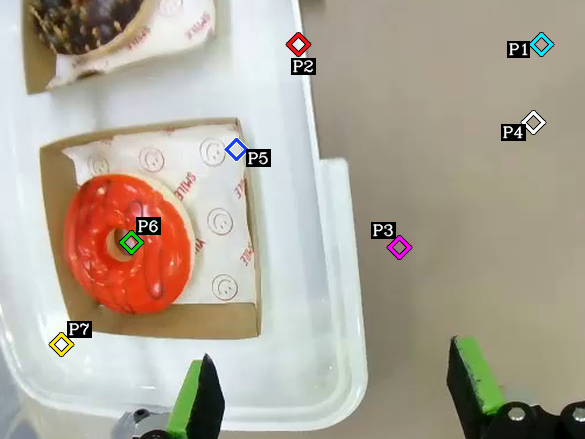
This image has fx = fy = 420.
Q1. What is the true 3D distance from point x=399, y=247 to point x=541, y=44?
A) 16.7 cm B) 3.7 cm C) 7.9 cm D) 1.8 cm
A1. A

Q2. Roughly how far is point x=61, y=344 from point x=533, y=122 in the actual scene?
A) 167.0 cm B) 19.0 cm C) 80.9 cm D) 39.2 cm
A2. D

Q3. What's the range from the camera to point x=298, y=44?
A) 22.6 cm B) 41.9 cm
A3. A

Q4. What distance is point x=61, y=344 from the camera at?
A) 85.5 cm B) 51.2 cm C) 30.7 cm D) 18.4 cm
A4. C

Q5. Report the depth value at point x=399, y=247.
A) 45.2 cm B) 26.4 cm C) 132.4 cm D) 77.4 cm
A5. B

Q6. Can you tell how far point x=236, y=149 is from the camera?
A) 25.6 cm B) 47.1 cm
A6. A

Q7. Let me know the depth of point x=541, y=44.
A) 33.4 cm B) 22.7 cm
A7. B

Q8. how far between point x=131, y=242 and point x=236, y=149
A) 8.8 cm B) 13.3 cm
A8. A

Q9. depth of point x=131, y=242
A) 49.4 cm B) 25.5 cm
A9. B

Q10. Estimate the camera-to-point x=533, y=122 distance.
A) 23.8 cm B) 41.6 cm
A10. A

